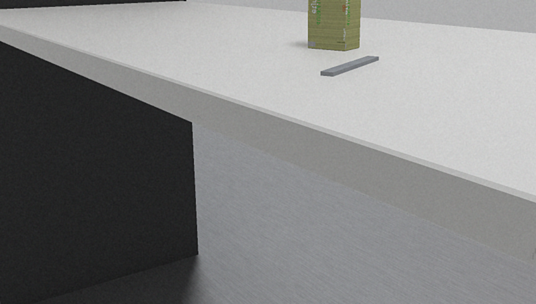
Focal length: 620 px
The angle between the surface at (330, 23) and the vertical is 0°.
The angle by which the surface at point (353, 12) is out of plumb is 0°.
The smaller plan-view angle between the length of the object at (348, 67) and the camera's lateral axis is 59°.
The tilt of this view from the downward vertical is 73°.
